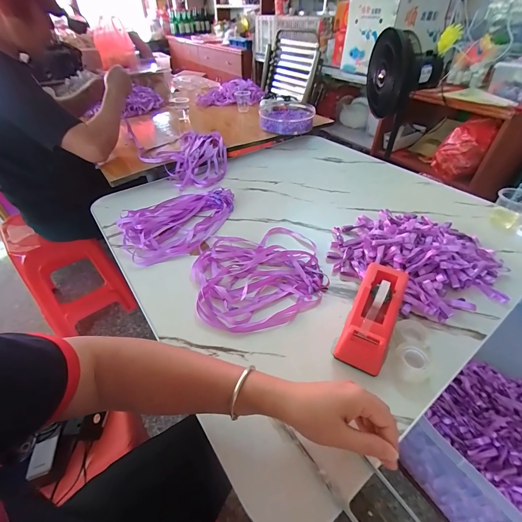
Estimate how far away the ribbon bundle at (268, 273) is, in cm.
50.2
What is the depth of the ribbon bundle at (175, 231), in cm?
62.6
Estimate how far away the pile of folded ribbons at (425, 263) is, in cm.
51.6
